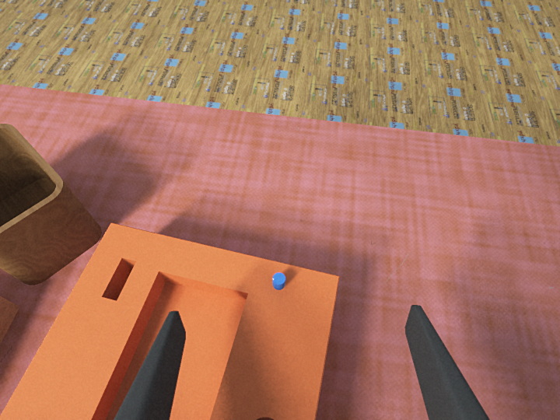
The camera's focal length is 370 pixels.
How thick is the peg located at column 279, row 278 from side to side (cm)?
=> 0.6
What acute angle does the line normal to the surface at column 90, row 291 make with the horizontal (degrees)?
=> 90
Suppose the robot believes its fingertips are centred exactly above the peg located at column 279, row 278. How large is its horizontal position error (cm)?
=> 2.2
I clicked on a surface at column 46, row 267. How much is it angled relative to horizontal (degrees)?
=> 90
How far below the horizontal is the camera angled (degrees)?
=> 58
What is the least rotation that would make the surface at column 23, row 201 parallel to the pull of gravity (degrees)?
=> 90
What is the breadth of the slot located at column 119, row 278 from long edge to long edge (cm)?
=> 0.7
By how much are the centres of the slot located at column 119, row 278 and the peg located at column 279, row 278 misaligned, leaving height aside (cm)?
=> 7.2
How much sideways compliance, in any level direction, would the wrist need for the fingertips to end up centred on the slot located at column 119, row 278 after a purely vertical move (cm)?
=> 8.1
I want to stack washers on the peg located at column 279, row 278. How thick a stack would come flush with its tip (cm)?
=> 0.7
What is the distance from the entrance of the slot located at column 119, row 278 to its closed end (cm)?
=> 1.3
